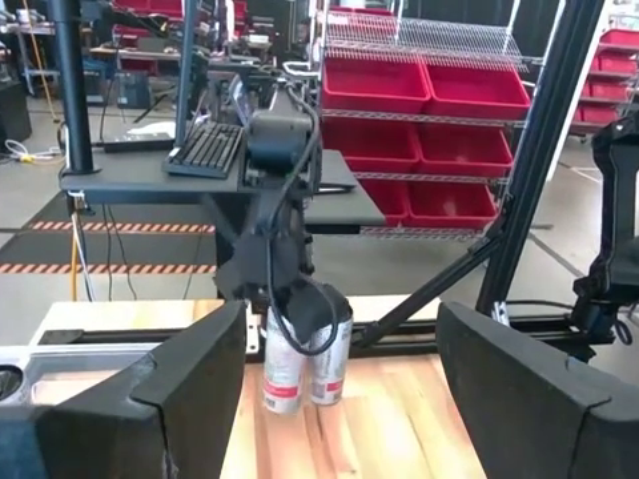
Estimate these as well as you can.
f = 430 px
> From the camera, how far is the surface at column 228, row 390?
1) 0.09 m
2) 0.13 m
1)
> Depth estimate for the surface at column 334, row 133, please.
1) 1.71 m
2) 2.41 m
2)
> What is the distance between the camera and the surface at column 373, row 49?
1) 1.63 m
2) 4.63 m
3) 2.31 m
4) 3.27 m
3)
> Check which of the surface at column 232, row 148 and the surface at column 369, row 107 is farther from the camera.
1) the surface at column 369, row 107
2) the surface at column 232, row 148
1)
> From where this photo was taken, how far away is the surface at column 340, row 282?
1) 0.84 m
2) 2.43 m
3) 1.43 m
2)
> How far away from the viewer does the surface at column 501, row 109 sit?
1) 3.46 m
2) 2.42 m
2)
